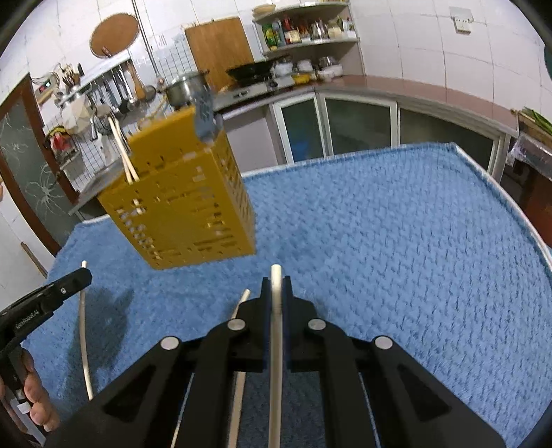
What is the distance between the camera and the point at (143, 132)? Round it.
approx. 21 centimetres
Which is the more distant of the point at (361, 65) and the point at (367, 339)?
the point at (361, 65)
how far apart the point at (143, 132) and the point at (386, 391)
Round it.
approx. 30 centimetres
Checking: how far is the point at (247, 47) from my camera right now? Round it.
approx. 121 centimetres
Checking: how far is the point at (441, 352) from my camera right now? Round it.
approx. 11 centimetres
